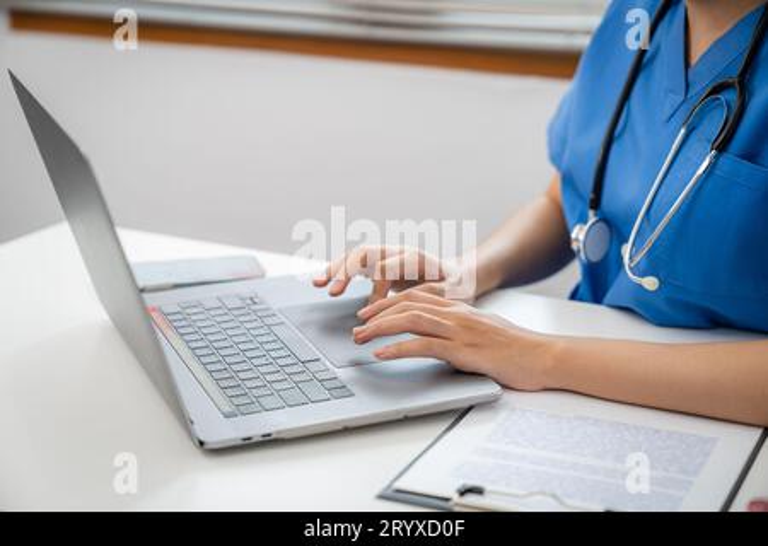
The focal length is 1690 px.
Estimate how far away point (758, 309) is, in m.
1.249
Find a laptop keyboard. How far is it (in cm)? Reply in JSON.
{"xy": [250, 354], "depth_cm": 116.2}
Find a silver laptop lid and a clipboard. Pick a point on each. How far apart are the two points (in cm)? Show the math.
Silver laptop lid: pixel (98, 241), depth ≈ 108.8 cm
Clipboard: pixel (555, 502), depth ≈ 99.6 cm
Offset in the image plane ≈ 32.6 cm
Depth offset = 108.8 - 99.6 = 9.2 cm
Total distance = √(offset in the image plane² + depth offset²) = √(32.6² + 9.2²) = 33.9 cm
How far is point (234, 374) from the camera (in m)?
1.127
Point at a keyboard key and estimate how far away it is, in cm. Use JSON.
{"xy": [294, 343], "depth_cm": 118.4}
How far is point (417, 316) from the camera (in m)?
1.159
